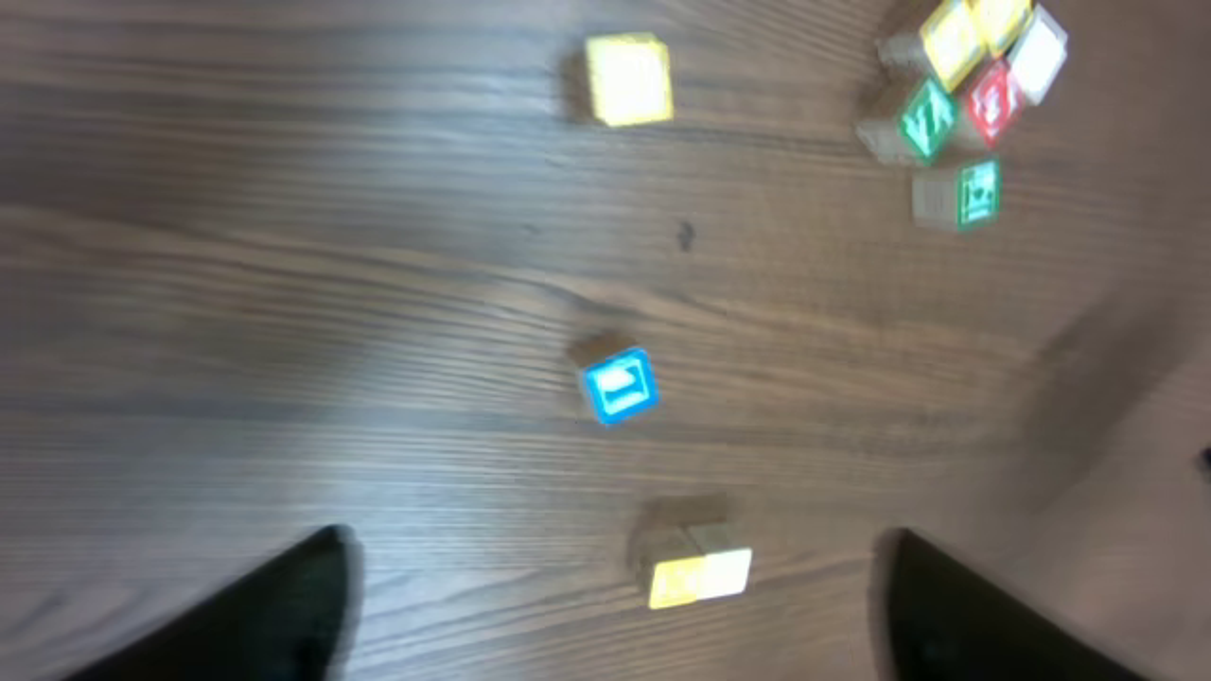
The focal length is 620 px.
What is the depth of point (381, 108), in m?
0.244
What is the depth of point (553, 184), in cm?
27.7
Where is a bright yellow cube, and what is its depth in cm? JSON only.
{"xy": [952, 38], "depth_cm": 29.3}
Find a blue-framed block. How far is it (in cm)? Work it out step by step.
Pixel: (619, 379)
Edges: (588, 401), (651, 374)
Apparent span = √((651 - 588)² + (401 - 374)²) = 69 px
True span ≈ 3.2 cm
Depth = focal length · true span / apparent span = 620 · 3.2 / 69 = 28.8 cm
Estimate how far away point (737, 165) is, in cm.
30.5
